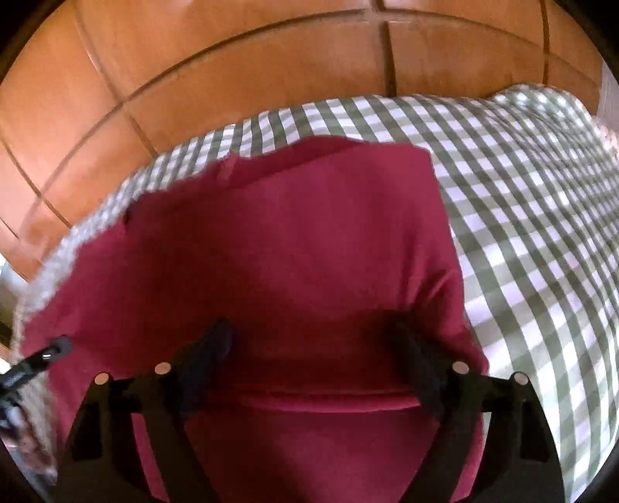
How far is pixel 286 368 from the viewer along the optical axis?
0.317 feet

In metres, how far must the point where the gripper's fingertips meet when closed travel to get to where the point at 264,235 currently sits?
0.056

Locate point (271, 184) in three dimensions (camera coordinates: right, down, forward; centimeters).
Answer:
(-2.4, -4.8, 14.9)

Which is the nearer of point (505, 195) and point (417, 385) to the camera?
point (417, 385)

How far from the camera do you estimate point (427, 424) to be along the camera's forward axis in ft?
0.242

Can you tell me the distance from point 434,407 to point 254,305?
93 millimetres

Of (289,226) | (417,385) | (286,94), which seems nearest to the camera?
(417,385)

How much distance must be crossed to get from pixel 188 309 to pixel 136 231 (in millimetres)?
122

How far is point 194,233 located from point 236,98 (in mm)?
245

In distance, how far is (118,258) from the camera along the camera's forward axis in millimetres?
168

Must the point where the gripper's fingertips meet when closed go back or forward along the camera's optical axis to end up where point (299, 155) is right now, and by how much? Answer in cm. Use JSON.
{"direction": "forward", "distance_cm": 3.9}

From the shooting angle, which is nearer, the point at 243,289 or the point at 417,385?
the point at 417,385

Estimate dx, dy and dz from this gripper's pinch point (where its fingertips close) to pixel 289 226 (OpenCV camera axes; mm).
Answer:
(-11, -54, 1)

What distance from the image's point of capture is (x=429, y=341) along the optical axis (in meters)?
0.083

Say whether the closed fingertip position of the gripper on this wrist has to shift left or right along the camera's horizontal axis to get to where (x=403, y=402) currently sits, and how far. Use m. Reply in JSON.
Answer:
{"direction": "right", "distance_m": 0.038}

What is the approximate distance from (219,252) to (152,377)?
85mm

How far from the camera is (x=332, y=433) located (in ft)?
0.269

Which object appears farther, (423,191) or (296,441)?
(423,191)

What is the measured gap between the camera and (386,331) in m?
0.098

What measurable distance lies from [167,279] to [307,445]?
0.423ft

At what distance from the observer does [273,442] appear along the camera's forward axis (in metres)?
0.083

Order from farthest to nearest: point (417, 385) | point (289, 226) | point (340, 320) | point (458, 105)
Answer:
1. point (458, 105)
2. point (289, 226)
3. point (340, 320)
4. point (417, 385)

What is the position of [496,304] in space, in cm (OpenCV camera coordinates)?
(10.4, 2.5, 10.0)

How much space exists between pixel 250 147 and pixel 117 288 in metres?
0.198

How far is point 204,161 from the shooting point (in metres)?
0.252

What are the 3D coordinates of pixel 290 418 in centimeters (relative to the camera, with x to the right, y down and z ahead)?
(-0.8, 6.9, 8.7)

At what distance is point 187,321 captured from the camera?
0.397ft
